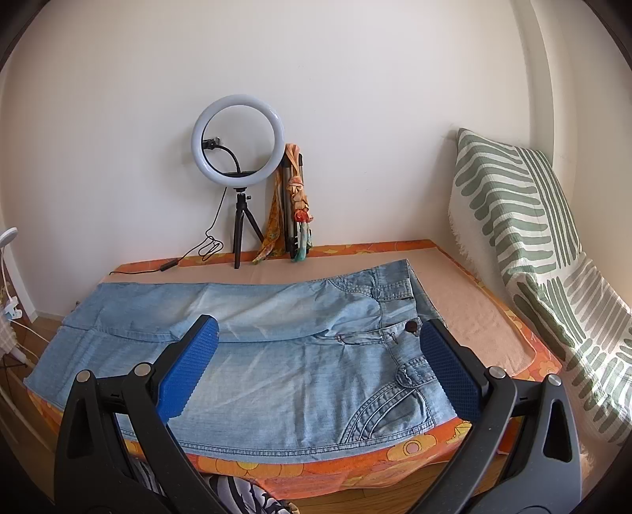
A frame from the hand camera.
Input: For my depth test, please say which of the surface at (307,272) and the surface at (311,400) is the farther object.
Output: When the surface at (307,272) and the surface at (311,400) are compared by camera distance, the farther is the surface at (307,272).
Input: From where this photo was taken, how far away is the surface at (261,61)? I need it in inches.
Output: The scene depth at the surface at (261,61) is 20.3 inches.
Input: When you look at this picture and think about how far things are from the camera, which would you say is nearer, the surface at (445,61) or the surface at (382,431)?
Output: Looking at the surface at (445,61) and the surface at (382,431), the camera sits closer to the surface at (382,431).
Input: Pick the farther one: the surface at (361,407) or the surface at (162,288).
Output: Between the surface at (361,407) and the surface at (162,288), the more distant from the lens is the surface at (162,288).
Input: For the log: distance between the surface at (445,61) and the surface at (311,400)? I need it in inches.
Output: As the crow flies, the surface at (445,61) to the surface at (311,400) is 39.4 inches.
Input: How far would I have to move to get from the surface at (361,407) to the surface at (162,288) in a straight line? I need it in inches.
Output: The distance of the surface at (361,407) from the surface at (162,288) is about 22.1 inches.
